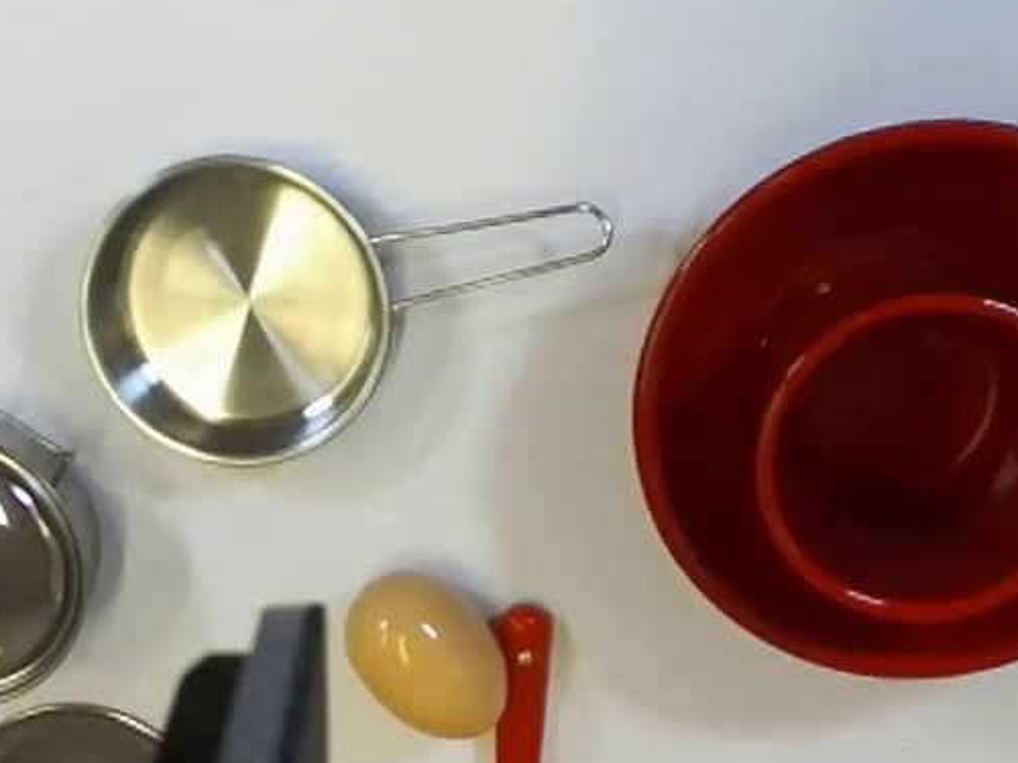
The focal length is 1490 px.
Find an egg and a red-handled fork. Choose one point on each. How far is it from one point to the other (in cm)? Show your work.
Egg: at (426, 654), depth ≈ 48.4 cm
Red-handled fork: at (520, 719), depth ≈ 51.6 cm
Difference across the image ≈ 4.1 cm
Depth difference = 51.6 − 48.4 = 3.2 cm
Total distance = √(difference across the image² + depth difference²) = √(4.1² + 3.2²) = 5.2 cm
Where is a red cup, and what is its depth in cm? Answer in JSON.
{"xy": [935, 456], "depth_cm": 47.2}
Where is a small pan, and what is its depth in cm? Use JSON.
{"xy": [237, 312], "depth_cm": 48.4}
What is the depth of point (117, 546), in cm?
52.6
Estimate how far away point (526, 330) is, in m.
0.487
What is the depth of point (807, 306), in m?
0.455
